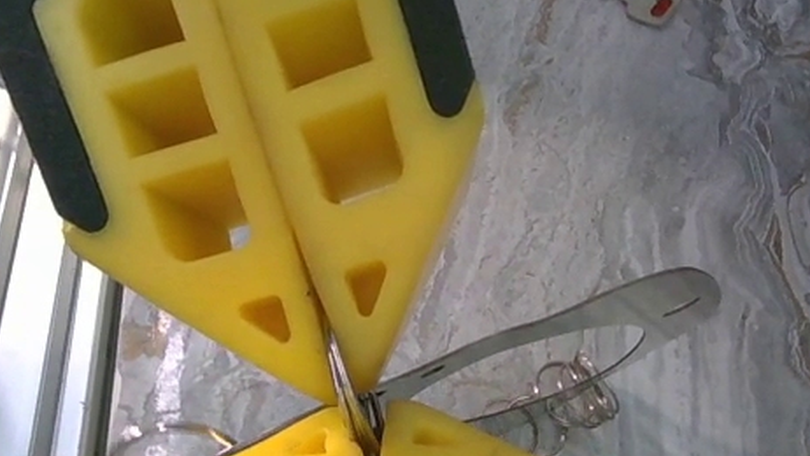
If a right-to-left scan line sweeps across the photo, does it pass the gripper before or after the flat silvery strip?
after

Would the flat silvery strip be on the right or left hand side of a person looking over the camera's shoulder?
right

